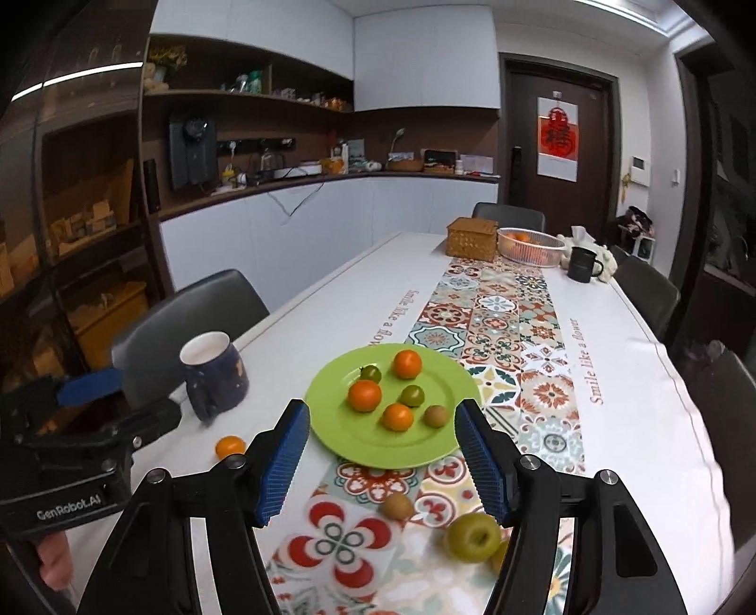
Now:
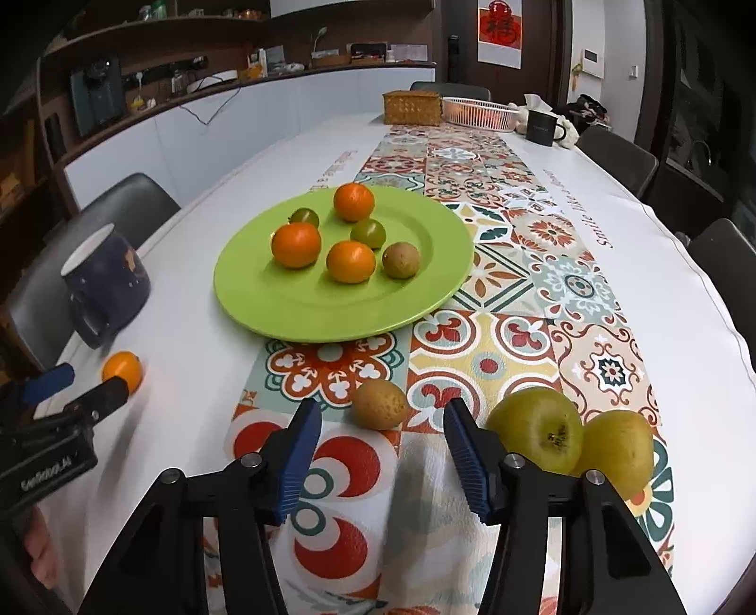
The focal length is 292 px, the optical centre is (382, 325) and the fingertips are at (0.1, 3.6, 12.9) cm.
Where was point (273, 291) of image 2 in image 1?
[345, 424]
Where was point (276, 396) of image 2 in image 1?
[340, 489]
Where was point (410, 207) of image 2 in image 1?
[446, 372]
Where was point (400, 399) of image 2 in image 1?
[410, 504]
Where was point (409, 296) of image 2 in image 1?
[430, 447]
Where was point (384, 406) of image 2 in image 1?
[400, 507]
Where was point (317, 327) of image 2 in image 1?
[372, 458]
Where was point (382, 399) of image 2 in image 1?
[400, 503]
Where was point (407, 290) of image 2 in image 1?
[429, 442]
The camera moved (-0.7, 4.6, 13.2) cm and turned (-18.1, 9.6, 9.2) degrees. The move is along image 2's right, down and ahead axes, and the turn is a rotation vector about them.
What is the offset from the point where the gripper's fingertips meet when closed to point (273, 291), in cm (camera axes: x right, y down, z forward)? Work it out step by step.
Match in image 1: (345, 424)
Lens distortion: too large to triangulate
Estimated depth ~ 21.3 cm
Right of the camera ~ -8.4 cm
Down from the camera ~ -2.6 cm
From the fingertips = (right, down, depth) - fingertips = (-8.4, -2.6, 21.3) - (0.1, 3.6, 12.9) = (-8.5, -6.2, 8.4) cm
Between the fingers? no
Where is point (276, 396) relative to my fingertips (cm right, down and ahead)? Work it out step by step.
Match in image 1: (340, 489)
Lens distortion: too large to triangulate
Estimated depth ~ 16.2 cm
Right of the camera ~ -6.3 cm
Down from the camera ~ 4.2 cm
From the fingertips = (right, down, depth) - fingertips = (-6.3, 4.2, 16.2) - (0.1, 3.6, 12.9) = (-6.4, 0.6, 3.3) cm
Between the fingers? no
